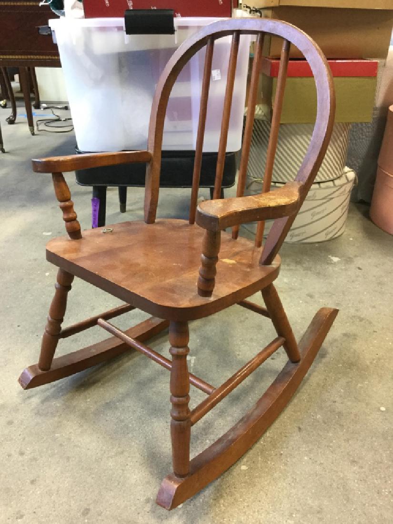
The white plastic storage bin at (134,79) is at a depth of 1.55 m.
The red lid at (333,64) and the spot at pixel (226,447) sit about 1.01 m from each other.
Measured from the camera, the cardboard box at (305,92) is 1.68 m away.
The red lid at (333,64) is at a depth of 1.66 m.
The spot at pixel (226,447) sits 1.20 m from the camera.
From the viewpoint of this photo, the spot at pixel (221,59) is 1.50 m away.
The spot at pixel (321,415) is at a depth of 1.32 m.
